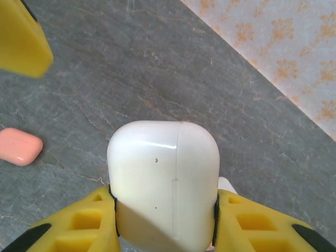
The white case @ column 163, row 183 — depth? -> 7.3 cm or so.
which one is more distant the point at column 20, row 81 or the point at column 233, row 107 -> The more distant is the point at column 233, row 107.
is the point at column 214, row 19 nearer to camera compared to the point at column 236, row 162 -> No.
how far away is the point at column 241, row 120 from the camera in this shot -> Somewhere near 43.5 cm.
